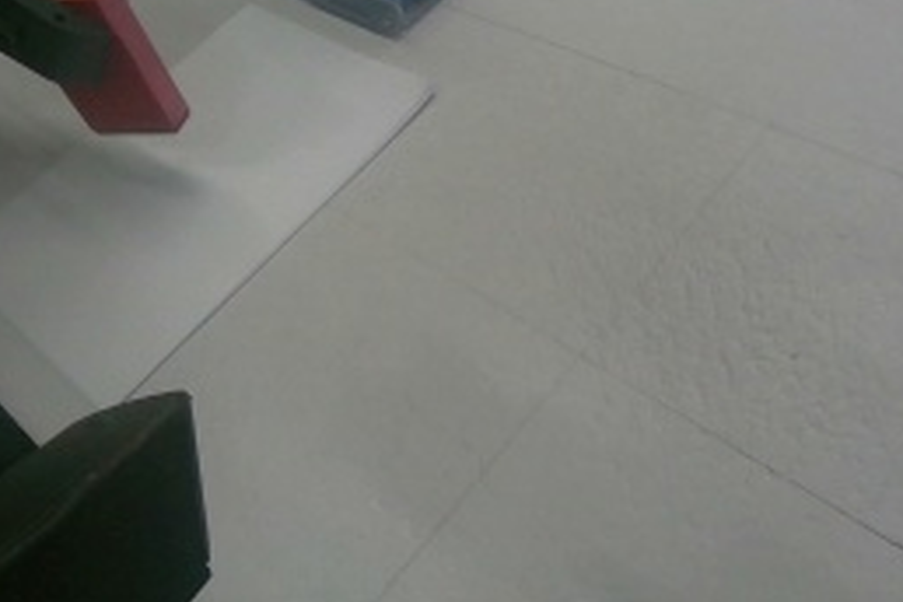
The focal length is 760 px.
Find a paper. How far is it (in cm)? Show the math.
Location: (113, 257)
Opposite edges: (29, 334), (330, 46)
Apparent span = √((330 − 29)² + (334 − 46)²) = 417 px
Actual span ≈ 14.2 cm
Depth = focal length × actual span ÷ apparent span = 760 × 14.2 ÷ 417 = 25.9 cm
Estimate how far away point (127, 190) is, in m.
0.26
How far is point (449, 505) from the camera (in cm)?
18.2
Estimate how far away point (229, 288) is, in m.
0.23
